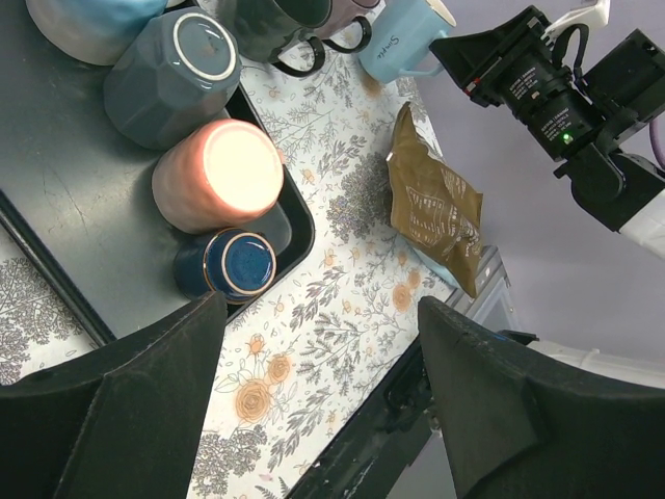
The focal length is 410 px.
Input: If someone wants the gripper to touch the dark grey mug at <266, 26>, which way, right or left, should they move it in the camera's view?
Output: left
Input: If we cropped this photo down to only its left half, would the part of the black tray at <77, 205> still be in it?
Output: yes
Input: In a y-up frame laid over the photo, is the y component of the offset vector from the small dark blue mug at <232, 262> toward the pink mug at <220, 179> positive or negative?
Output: positive
